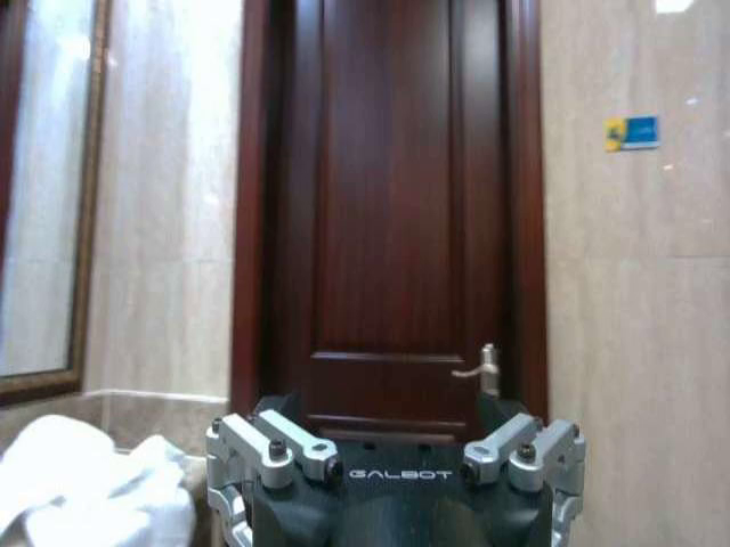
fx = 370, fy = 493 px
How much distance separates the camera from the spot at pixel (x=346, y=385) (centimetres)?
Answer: 102.1 cm.
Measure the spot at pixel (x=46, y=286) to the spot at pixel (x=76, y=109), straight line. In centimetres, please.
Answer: 39.1 cm.
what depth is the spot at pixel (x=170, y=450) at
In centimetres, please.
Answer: 80.7 cm.
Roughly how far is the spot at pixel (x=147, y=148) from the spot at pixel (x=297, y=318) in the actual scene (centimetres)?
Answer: 55.9 cm.
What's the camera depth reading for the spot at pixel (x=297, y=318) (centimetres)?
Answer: 105.5 cm.
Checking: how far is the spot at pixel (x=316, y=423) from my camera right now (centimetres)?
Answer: 101.1 cm.
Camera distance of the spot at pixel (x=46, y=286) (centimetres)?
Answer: 103.1 cm.
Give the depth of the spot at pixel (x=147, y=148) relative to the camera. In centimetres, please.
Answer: 105.0 cm.
